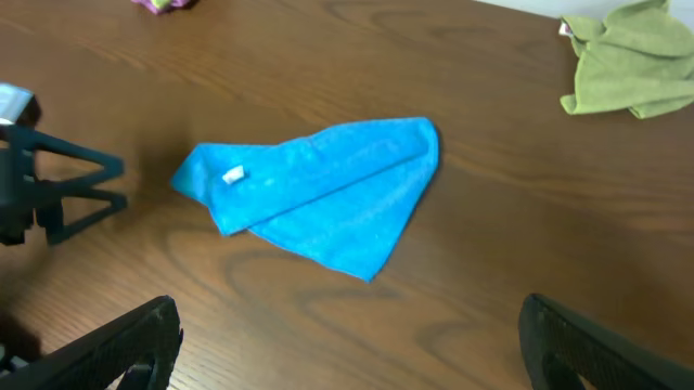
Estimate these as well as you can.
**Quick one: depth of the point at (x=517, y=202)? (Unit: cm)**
Depth: 42.9 cm.

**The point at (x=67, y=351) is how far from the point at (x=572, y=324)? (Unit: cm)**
I'd say 10.0 cm.

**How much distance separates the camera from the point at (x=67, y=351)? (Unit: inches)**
I'd say 2.5 in.

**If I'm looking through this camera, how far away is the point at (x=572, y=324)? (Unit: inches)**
The camera is 2.9 in from the point at (x=572, y=324).

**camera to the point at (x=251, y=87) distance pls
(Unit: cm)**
It's 52.8 cm away.

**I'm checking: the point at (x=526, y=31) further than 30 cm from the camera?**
yep

